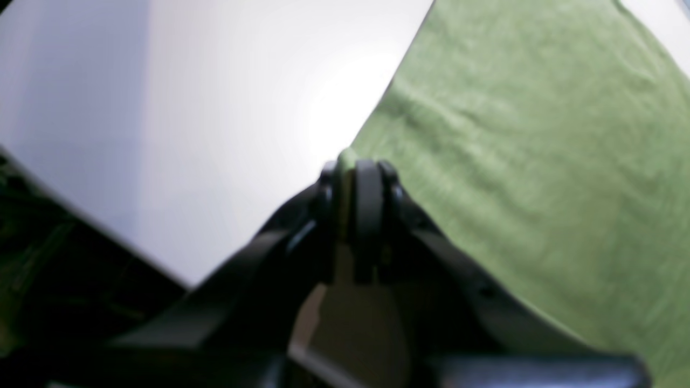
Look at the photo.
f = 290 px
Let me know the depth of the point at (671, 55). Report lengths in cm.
Approx. 29.9 centimetres
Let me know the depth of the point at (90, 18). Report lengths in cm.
Approx. 18.2 centimetres
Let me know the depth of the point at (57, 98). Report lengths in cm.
Approx. 16.9 centimetres
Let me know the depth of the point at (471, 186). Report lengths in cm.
Approx. 21.5 centimetres
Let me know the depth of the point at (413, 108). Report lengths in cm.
Approx. 21.6 centimetres
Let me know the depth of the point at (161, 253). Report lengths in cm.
Approx. 16.7 centimetres
